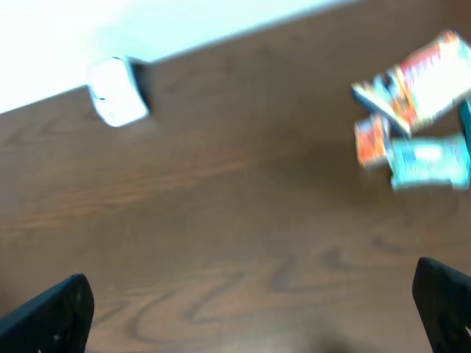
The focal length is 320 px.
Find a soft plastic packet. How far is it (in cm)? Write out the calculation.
Location: (412, 93)
Endpoints: (411, 56), (443, 112)
Size in the image = sqrt((443 - 411)^2 + (112 - 56)^2) = 64 px
Actual size: about 11.5 cm
Depth = focal length * actual size / size in the image = 320 * 11.5 / 64 = 57.5 cm
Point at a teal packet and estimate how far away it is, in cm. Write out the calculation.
Location: (429, 161)
Endpoints: (429, 139), (430, 184)
Size in the image = sqrt((430 - 429)^2 + (184 - 139)^2) = 45 px
Actual size: about 7.3 cm
Depth = focal length * actual size / size in the image = 320 * 7.3 / 45 = 51.9 cm
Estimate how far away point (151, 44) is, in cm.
70.5
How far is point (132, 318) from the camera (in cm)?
50.6
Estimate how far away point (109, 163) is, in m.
0.65
